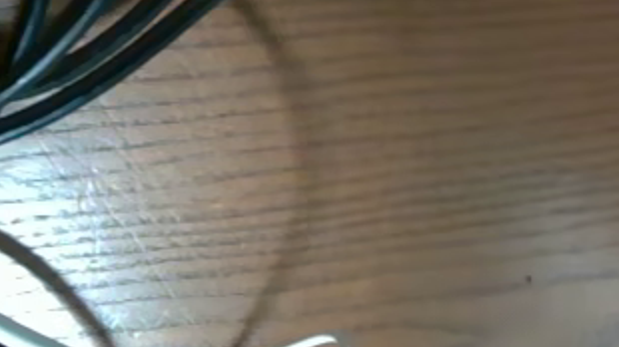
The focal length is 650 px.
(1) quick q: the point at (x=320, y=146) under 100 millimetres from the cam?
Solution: no
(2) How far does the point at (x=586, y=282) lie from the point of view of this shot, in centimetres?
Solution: 23.8 centimetres
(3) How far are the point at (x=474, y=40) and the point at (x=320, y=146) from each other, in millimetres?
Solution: 46 millimetres
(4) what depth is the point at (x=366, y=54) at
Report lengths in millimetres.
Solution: 163 millimetres
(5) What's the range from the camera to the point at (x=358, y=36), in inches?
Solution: 6.3 inches
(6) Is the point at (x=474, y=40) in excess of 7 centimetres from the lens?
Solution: yes
